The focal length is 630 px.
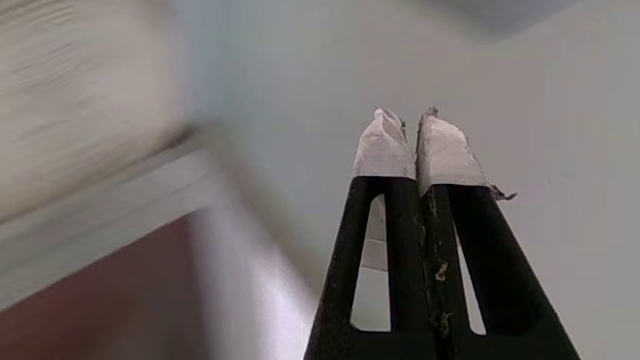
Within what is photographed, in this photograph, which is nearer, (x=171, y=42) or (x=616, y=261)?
(x=616, y=261)

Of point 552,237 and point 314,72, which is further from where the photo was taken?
point 314,72

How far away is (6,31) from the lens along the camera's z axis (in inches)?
19.53

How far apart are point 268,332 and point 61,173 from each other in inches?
15.02

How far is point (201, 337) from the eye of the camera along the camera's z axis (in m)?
0.796

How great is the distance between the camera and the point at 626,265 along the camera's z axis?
0.271 metres

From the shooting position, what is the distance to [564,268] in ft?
0.997

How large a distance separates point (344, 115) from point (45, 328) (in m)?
0.387

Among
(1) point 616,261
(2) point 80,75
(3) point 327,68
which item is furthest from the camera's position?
(2) point 80,75

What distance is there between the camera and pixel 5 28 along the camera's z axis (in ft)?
1.625

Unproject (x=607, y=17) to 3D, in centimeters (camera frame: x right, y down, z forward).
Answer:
(11.1, -6.3, 23.5)

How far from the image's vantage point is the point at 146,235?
0.644 meters

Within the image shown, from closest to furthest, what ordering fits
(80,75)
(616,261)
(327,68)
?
(616,261)
(327,68)
(80,75)

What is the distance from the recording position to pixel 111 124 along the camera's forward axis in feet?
1.941

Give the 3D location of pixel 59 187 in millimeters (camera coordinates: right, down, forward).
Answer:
(-233, 6, 586)

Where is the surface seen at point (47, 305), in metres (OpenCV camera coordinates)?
(-0.251, 0.116, 0.608)

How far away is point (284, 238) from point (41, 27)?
0.840 ft

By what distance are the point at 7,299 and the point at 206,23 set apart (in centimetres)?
29.7

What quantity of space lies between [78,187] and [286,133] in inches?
8.75

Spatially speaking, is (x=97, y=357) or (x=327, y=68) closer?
(x=327, y=68)

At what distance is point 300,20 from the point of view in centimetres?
42.1

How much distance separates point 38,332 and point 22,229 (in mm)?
120

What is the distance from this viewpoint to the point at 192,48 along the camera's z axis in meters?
0.561
